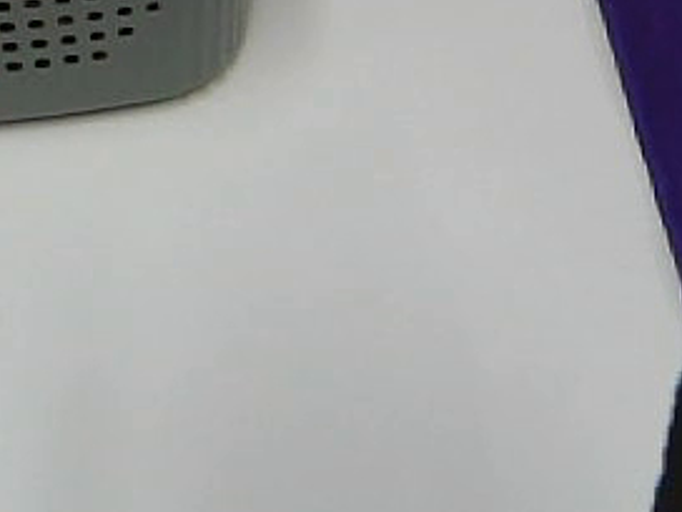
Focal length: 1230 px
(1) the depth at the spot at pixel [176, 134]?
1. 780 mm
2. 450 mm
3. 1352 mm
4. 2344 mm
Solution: 2. 450 mm
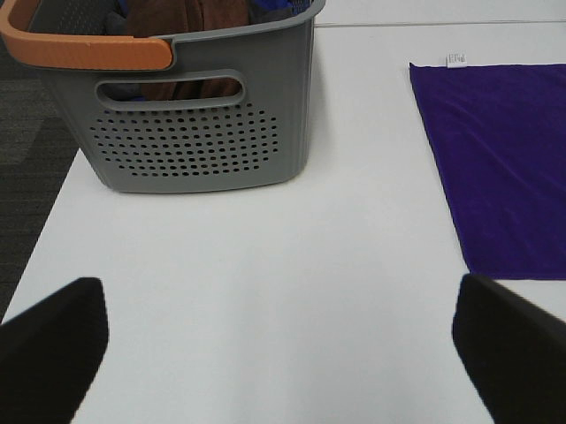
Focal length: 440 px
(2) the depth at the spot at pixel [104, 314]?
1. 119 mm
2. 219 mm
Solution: 1. 119 mm
